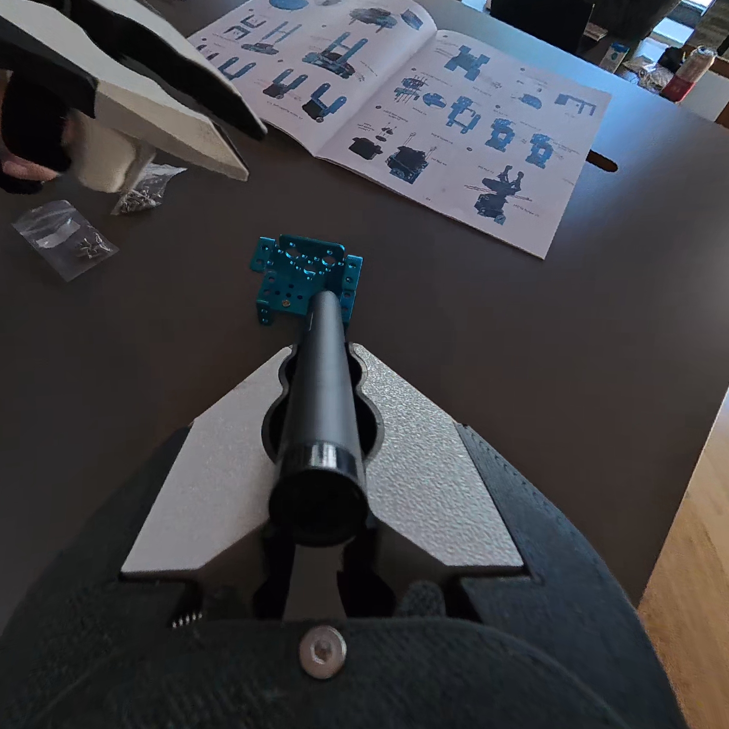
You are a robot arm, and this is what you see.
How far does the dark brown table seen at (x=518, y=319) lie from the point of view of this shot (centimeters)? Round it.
Looks like 29 cm.
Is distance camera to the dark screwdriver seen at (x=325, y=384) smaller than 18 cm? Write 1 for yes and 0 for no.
1
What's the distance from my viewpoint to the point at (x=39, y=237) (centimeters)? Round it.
That's 25 cm.
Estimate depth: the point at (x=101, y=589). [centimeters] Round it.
Roughly 6 cm from the viewpoint.
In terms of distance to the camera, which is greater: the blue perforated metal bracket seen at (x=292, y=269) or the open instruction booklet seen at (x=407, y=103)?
The open instruction booklet, it's more distant.
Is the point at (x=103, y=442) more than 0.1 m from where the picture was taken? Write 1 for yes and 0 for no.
1
